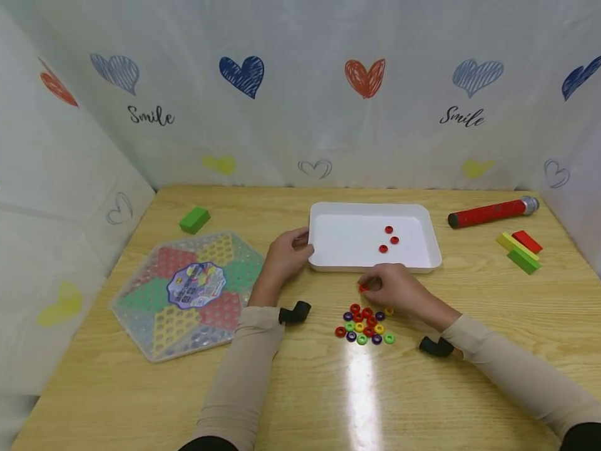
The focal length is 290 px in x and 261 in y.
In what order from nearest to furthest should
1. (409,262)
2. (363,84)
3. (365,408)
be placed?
(365,408), (363,84), (409,262)

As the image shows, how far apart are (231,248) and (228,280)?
7.8cm

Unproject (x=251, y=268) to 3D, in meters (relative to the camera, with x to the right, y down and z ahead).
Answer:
(-0.096, 0.095, 0.596)

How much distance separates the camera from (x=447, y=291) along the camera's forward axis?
542 mm

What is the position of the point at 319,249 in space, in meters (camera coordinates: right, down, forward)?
(0.040, 0.056, 0.603)

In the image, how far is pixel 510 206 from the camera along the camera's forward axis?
2.106 feet

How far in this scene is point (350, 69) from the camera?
487 millimetres

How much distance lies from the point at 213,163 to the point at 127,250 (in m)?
0.274

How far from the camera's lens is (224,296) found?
55.5 cm

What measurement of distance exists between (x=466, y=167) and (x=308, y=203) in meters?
0.404

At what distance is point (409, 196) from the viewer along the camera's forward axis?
2.398 ft

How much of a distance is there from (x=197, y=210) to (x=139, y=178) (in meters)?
0.165

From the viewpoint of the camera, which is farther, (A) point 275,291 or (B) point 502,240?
(B) point 502,240

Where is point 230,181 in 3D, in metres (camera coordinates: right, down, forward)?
(-0.175, -0.123, 0.768)

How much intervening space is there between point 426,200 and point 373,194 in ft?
0.454

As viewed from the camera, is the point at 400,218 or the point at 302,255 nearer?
the point at 302,255

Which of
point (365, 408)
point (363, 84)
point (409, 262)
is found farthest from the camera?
point (409, 262)

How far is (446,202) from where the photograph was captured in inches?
27.83

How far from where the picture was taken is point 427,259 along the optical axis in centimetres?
59.5

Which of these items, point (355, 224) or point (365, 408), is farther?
point (355, 224)

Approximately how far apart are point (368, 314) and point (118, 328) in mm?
425

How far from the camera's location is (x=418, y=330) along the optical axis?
0.508 m

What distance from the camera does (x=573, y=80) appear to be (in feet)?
1.578
